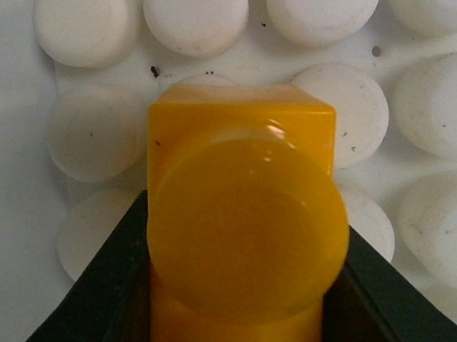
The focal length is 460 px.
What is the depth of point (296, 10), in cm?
11.2
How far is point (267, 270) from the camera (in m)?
0.063
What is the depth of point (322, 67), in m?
0.117
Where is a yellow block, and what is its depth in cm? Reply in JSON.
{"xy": [248, 227], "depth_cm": 6.3}
